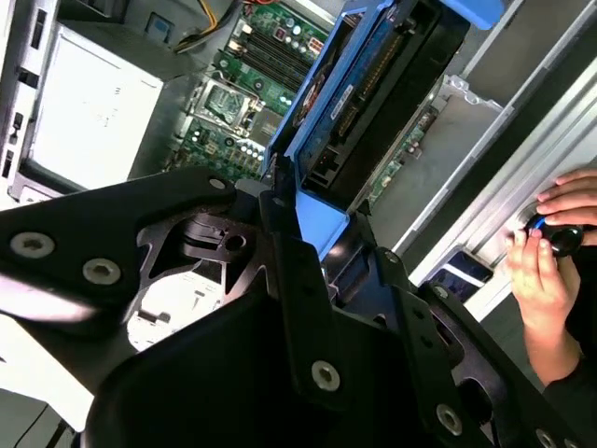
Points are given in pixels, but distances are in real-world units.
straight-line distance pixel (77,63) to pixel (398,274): 282 millimeters
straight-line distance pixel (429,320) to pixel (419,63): 84 millimeters
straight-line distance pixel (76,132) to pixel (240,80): 181 millimeters
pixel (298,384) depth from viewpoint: 61 millimeters
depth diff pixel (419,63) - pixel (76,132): -170 millimeters
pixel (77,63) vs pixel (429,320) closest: pixel (429,320)
